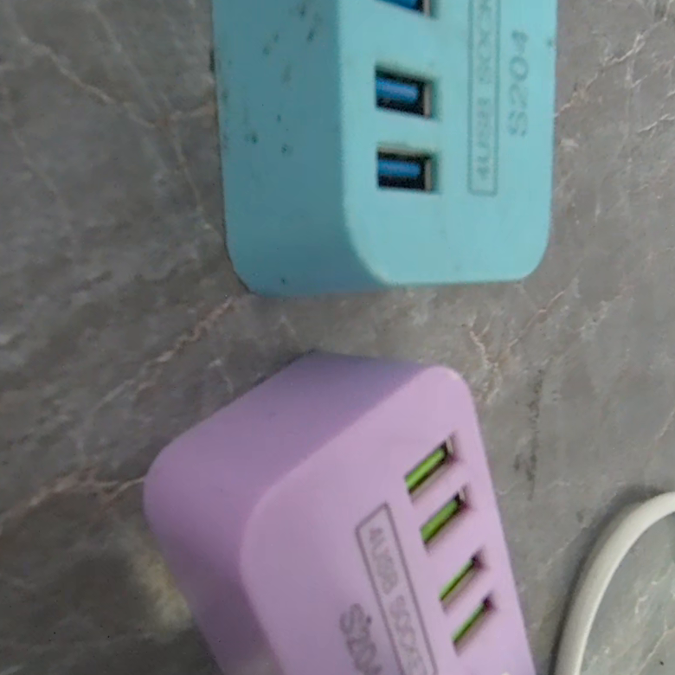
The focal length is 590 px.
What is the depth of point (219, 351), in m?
0.103
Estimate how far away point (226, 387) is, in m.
0.105
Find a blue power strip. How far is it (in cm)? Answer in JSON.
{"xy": [386, 16], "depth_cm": 7.7}
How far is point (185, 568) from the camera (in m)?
0.093
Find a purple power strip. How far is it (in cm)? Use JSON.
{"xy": [322, 511], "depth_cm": 8.1}
